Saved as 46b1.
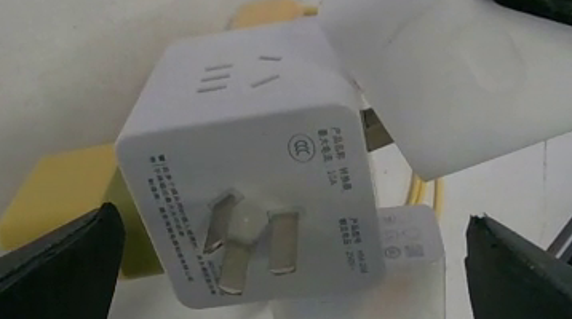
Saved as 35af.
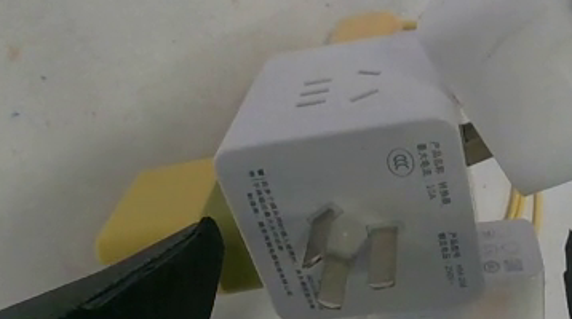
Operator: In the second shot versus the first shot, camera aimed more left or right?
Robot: left
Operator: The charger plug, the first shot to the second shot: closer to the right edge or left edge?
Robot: right edge
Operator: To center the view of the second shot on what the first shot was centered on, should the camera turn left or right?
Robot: right
